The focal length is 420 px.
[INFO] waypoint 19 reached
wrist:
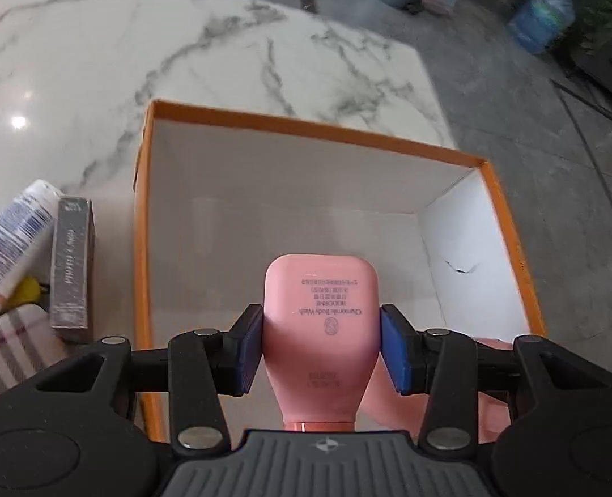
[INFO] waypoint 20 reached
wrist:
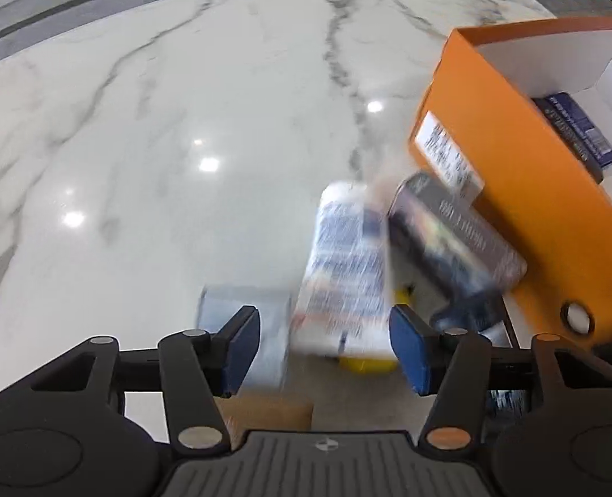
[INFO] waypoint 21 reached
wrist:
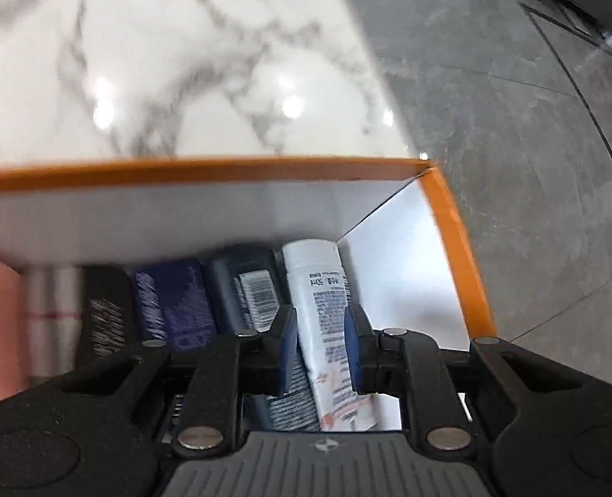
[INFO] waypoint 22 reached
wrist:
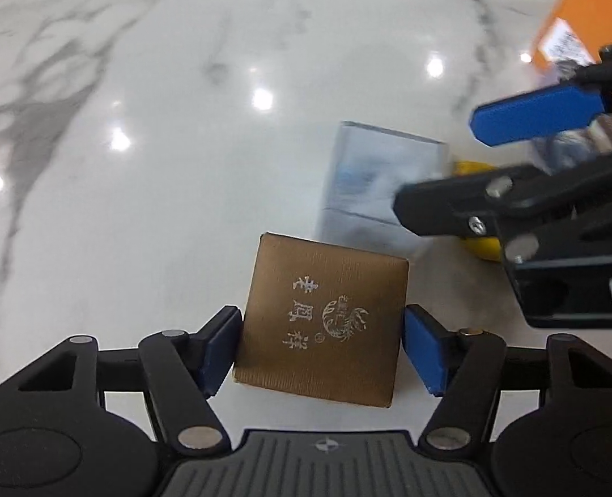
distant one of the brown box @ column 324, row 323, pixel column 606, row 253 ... The brown box @ column 324, row 323
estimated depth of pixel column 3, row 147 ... 0.218 metres
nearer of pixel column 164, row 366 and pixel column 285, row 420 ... Pixel column 164, row 366
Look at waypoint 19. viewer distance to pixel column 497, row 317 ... 0.353 metres
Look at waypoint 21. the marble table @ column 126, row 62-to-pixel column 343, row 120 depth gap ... 0.065 metres
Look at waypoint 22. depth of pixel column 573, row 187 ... 0.075 metres
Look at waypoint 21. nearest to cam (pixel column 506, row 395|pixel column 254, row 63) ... Pixel column 506, row 395
